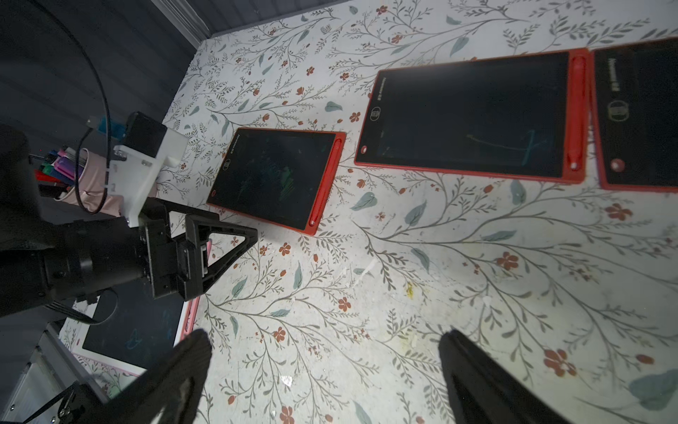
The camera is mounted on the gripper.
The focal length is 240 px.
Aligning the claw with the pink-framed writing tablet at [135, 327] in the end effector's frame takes 0.311 metres to the left and 0.241 metres down.
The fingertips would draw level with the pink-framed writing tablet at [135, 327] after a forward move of 0.195 metres.
